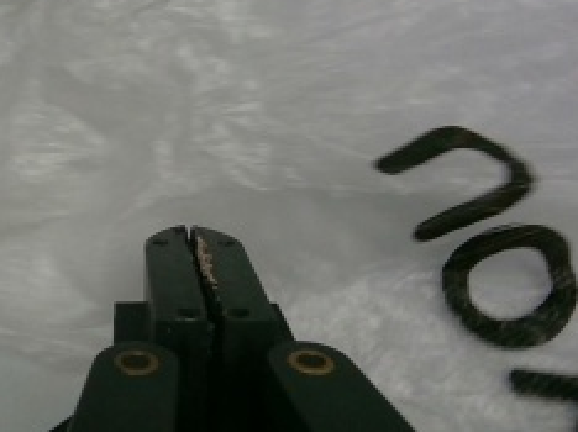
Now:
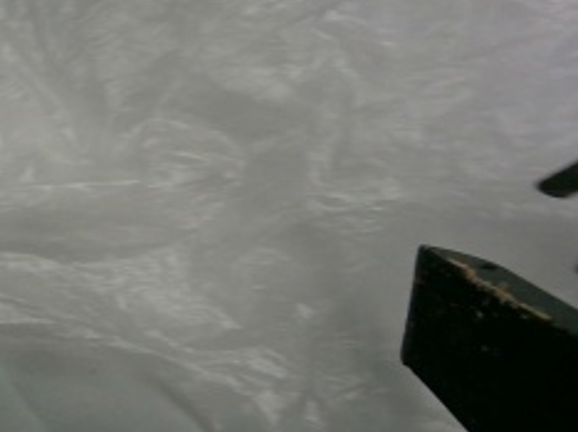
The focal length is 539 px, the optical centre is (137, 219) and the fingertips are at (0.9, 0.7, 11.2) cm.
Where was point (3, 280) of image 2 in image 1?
out of view
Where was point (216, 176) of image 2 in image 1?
[73, 165]
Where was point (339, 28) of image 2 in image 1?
[186, 15]
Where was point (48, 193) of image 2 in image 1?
out of view
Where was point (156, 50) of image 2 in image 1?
[14, 43]
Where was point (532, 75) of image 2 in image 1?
[383, 53]
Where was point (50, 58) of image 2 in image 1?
out of view
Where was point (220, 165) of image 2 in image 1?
[78, 153]
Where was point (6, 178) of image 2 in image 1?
out of view
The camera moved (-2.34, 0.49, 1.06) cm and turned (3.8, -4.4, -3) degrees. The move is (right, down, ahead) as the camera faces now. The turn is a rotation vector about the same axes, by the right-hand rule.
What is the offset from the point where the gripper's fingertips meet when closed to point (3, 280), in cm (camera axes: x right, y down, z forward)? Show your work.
Match in image 1: out of view, so can't triangulate
Depth ≈ 11.8 cm
Right of the camera = (x − centre x) × depth / focal length = (3 − 137) × 11.8 / 539 = -2.9 cm
Down from the camera = (y − centre y) × depth / focal length = (280 − 219) × 11.8 / 539 = 1.3 cm
From the fingertips = (right, down, depth) − fingertips = (-2.9, 1.3, 11.8) − (0.9, 0.7, 11.2) = (-3.8, 0.6, 0.6) cm
Between the fingers? maybe
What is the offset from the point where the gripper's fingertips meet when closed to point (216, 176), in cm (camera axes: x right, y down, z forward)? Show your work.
Match in image 1: (73, 165)
Lens distortion: small
With the camera's turn undone = (73, 165) rotated by (-3.8, 4.4, 3) degrees = (117, 199)
Disparity in x = 117 − 216 = -99 px
Pixels from centre = 117 − 137 = -20 px
Depth = (focal length × move right − pixels from centre × move ahead) / disparity = (539 × (-2.34) − (-20) × 1.06) / (-99) = (-1261.26 − (-21.2)) / (-99) = -1240.06 / (-99) = 12.5 cm
Right of the camera = (x − centre x) × depth / focal length = (216 − 137) × 12.5 / 539 = 1.8 cm
Down from the camera = (y − centre y) × depth / focal length = (176 − 219) × 12.5 / 539 = -1.0 cm
From the fingertips = (right, down, depth) − fingertips = (1.8, -1.0, 12.5) − (0.9, 0.7, 11.2) = (0.9, -1.7, 1.3) cm
Between the fingers? no
